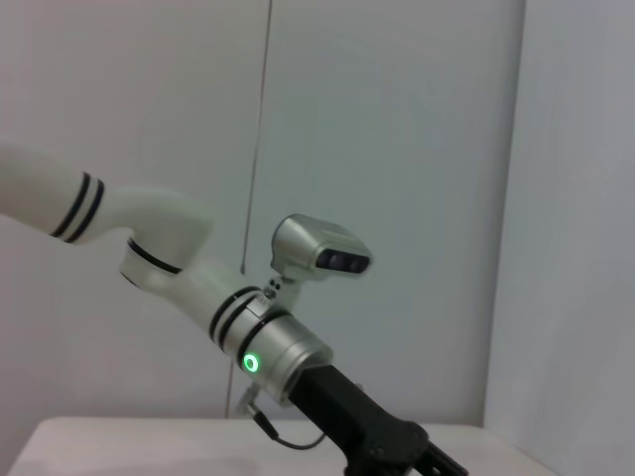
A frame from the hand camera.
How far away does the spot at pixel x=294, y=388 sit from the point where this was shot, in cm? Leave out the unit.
46.8
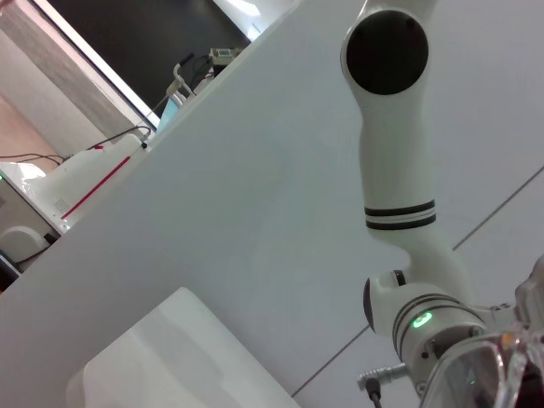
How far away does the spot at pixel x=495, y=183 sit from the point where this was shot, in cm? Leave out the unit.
73.4
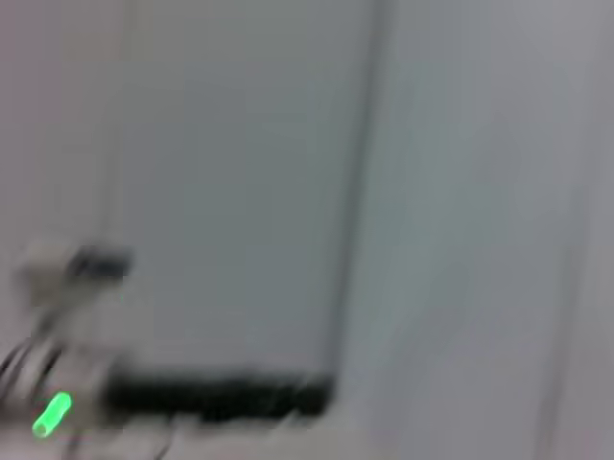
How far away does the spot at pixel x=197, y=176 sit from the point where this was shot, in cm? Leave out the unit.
74.4
